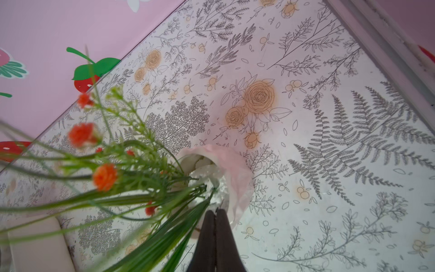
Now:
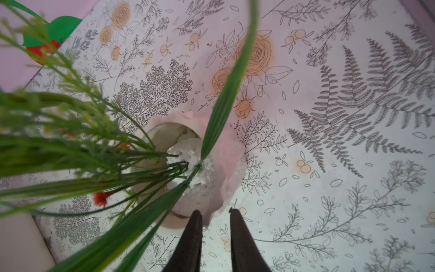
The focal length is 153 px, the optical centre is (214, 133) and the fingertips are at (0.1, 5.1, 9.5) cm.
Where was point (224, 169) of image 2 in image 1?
[235, 192]
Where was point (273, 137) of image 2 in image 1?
[277, 165]
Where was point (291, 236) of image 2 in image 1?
[293, 256]
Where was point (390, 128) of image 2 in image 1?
[374, 164]
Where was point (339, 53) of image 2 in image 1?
[329, 100]
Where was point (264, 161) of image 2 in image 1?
[268, 186]
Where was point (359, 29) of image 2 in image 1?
[344, 83]
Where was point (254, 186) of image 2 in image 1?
[260, 208]
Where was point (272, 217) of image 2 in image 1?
[276, 237]
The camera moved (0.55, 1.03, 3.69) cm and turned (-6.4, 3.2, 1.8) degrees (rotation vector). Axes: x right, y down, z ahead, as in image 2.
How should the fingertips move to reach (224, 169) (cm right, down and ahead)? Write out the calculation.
Same point in image 1: (235, 192)
Lens distortion: small
Without the rotation = (235, 192) rotated by (6.4, -3.2, -1.8) degrees = (227, 172)
Disparity in x = 227 - 224 = 3 px, too small to triangulate
Depth ≈ 11.4 cm
Right of the camera ≈ 0.7 cm
Down from the camera ≈ 2.5 cm
From the fingertips = (right, down, depth) - fingertips = (0.7, 2.5, 11.4) - (0.1, 5.1, 9.5) = (0.6, -2.6, 1.9) cm
Between the fingers? no
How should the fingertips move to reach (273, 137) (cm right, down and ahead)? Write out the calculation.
Same point in image 1: (277, 165)
Lens distortion: small
Without the rotation = (277, 165) rotated by (6.4, -3.2, -1.8) degrees = (267, 145)
Disparity in y = 145 - 137 = 8 px, too small to triangulate
Depth ≈ 16.0 cm
Right of the camera = (x - centre x) * depth / focal length = (273 - 214) * 16.0 / 153 = 6.2 cm
Down from the camera = (y - centre y) * depth / focal length = (137 - 133) * 16.0 / 153 = 0.4 cm
From the fingertips = (right, down, depth) - fingertips = (6.2, 0.4, 16.0) - (0.1, 5.1, 9.5) = (6.1, -4.7, 6.5) cm
Between the fingers? no
